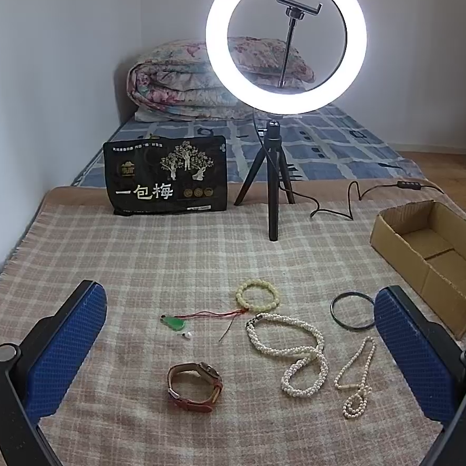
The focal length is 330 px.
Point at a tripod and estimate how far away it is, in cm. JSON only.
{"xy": [274, 198], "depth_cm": 57.3}
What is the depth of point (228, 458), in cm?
23.6
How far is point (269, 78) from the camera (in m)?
1.213
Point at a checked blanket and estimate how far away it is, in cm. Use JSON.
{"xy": [142, 260], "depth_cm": 50.0}
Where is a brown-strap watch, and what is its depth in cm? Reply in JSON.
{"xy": [194, 387], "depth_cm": 31.1}
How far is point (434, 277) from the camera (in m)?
0.384
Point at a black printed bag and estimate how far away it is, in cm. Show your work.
Location: (164, 182)
Edges: (104, 177), (226, 174)
Span in the image = √((226 − 104)² + (177 − 174)²) = 122 px
Physical span ≈ 23.8 cm
Depth = focal length × physical span ÷ span in the image = 330 × 23.8 ÷ 122 = 64.4 cm
